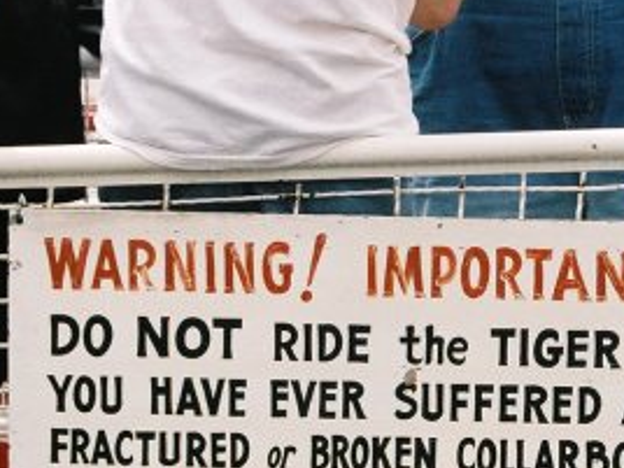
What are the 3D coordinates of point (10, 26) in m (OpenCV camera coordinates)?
(-0.47, -0.32, 3.39)

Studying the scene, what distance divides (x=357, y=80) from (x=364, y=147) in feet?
0.35

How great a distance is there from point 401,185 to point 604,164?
0.31m

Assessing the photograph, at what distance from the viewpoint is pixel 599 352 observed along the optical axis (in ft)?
8.35

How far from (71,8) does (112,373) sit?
1048 mm

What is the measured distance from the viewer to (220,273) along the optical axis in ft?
8.42

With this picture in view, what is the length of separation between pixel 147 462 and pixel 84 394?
0.37 feet

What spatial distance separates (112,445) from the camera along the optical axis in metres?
2.62

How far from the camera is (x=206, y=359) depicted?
258 cm

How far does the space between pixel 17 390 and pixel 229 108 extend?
43 centimetres

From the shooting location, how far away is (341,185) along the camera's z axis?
9.02 feet

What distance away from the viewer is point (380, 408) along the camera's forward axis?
2576 mm

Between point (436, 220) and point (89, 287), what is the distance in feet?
1.40

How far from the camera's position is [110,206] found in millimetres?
2591

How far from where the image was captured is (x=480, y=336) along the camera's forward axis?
255cm

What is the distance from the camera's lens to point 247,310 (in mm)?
2569

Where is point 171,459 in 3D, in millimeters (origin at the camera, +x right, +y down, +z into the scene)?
(-171, 274, 2612)

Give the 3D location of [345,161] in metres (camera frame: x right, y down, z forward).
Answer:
(0.04, -0.09, 2.57)
